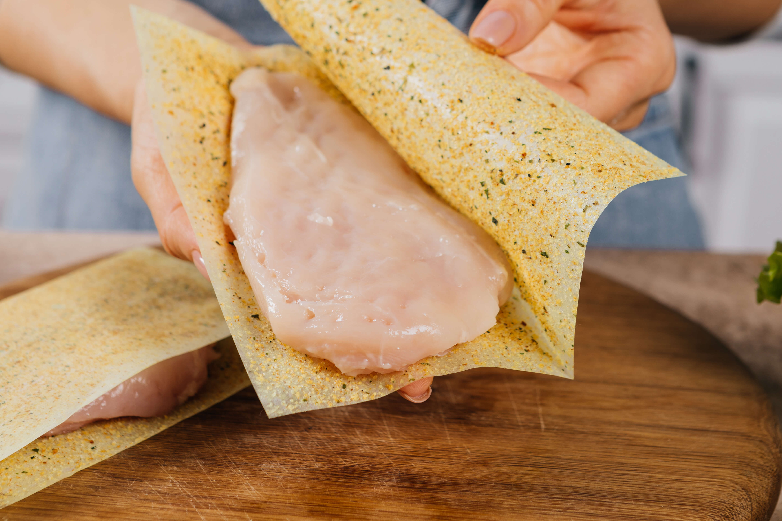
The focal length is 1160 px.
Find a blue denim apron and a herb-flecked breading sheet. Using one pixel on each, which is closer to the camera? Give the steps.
Blue denim apron: pixel (102, 144), depth ≈ 77.7 cm
Herb-flecked breading sheet: pixel (425, 123), depth ≈ 51.6 cm
Compare the depths: 51.6 < 77.7
Closer: herb-flecked breading sheet
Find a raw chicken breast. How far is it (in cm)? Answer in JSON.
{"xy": [350, 235], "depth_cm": 50.2}
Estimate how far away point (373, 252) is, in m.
0.493
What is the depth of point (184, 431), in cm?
49.2
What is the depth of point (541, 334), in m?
0.503
